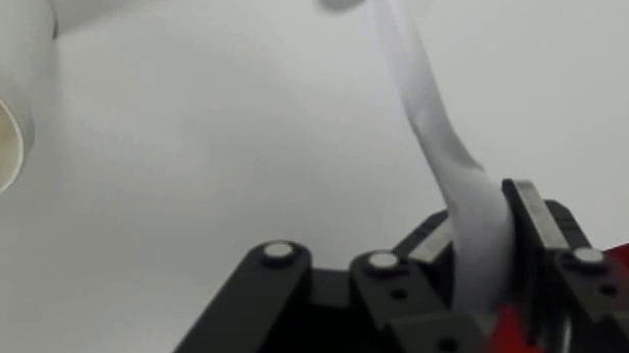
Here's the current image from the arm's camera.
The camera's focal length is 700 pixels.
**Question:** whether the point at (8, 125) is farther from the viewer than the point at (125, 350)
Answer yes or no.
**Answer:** no

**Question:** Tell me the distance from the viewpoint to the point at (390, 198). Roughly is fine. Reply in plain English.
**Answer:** About 0.43 m.

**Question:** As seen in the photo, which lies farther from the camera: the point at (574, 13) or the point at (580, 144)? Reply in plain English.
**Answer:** the point at (580, 144)

